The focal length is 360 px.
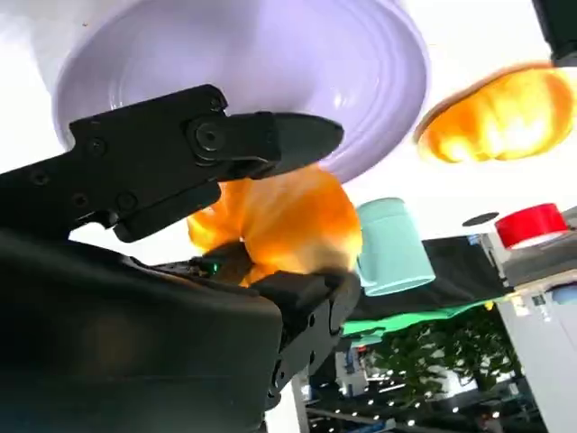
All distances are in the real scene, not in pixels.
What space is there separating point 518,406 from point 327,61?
5.142 metres

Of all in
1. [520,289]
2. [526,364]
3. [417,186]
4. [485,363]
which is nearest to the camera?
[417,186]

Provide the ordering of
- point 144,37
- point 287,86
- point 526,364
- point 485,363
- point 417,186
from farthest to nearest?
point 485,363, point 526,364, point 417,186, point 287,86, point 144,37

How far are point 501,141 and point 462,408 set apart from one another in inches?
196.10

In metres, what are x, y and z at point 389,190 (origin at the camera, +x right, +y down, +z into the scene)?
(0.108, -0.031, 0.381)

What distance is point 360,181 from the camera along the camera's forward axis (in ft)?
1.128

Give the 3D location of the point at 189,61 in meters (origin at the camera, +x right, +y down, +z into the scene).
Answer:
(-0.048, -0.077, 0.171)

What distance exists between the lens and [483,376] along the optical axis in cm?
372.4

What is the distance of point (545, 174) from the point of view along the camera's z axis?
425 mm

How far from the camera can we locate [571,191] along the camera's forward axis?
0.506 metres

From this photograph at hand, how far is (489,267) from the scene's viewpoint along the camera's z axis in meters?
0.926

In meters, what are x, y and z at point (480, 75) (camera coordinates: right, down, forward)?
(0.124, -0.093, 0.226)

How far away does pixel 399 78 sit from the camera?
19.4 centimetres

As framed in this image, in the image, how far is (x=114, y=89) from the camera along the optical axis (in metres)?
0.170

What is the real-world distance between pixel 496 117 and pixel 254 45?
0.533 ft

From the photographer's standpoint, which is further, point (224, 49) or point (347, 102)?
point (347, 102)

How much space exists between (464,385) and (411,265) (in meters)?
4.432

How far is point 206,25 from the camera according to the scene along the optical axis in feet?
0.502

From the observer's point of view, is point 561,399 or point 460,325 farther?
point 460,325

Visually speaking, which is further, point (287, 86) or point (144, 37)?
point (287, 86)

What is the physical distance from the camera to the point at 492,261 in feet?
3.090

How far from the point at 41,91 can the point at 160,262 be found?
31.4 cm

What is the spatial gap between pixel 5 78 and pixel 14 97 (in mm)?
12
